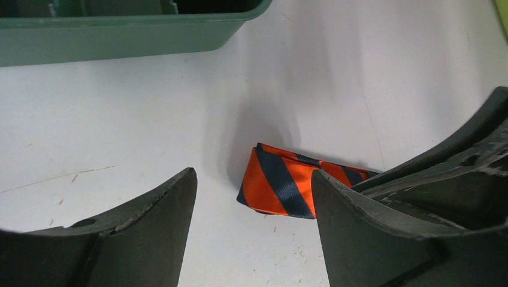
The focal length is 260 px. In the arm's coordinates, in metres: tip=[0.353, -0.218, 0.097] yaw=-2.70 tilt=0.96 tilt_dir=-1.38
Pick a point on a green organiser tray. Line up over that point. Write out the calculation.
Green organiser tray: at (43, 40)
Going straight down, the gripper lands at: (219, 167)
Error right in the image ≈ -0.113 m
Error up in the image ≈ 0.075 m
Image right, in the arm's axes = (cos(yaw), sin(yaw)) = (cos(-2.70), sin(-2.70)) = (-0.904, -0.427)
Image up, in the arm's axes = (-sin(yaw), cos(yaw)) = (0.427, -0.904)
Move = error right × image right + error up × image up = -0.113 × (-0.904, -0.427) + 0.075 × (0.427, -0.904) = (0.134, -0.020) m
Target = tip + move = (0.353, -0.218) + (0.134, -0.020) = (0.487, -0.238) m
Length of the move = √(0.134² + (-0.020)²) = 0.135 m
Lined up to begin with (within 0.02 m)? 0.135 ≥ 0.02, so no
